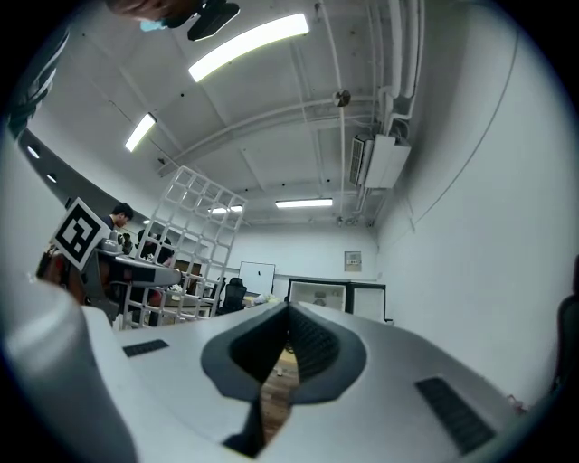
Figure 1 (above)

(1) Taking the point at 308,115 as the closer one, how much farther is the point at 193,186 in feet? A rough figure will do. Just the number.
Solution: 5
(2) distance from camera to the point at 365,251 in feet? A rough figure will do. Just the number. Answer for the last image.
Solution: 11
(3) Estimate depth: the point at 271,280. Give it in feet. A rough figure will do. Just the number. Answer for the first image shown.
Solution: 12
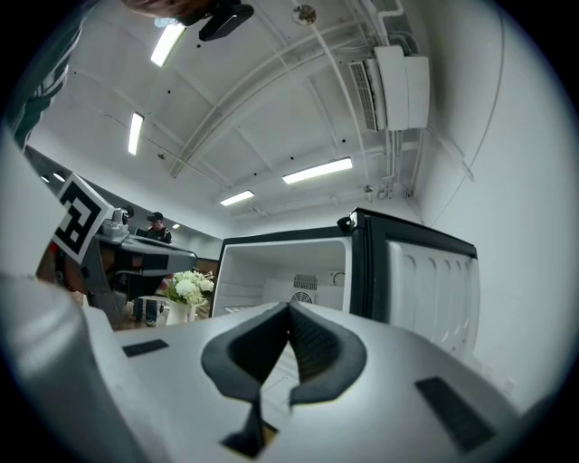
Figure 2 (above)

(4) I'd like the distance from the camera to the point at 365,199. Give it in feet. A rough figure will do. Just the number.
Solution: 10
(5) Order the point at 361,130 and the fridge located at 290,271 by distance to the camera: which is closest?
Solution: fridge located at 290,271
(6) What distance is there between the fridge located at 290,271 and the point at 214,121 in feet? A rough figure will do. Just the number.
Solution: 10
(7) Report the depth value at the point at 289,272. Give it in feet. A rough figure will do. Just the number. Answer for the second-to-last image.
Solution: 12
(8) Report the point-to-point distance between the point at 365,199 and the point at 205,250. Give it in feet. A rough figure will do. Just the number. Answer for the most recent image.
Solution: 19
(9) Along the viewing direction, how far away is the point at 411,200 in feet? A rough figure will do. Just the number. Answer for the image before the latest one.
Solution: 6
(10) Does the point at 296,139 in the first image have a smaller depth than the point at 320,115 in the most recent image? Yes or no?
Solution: No
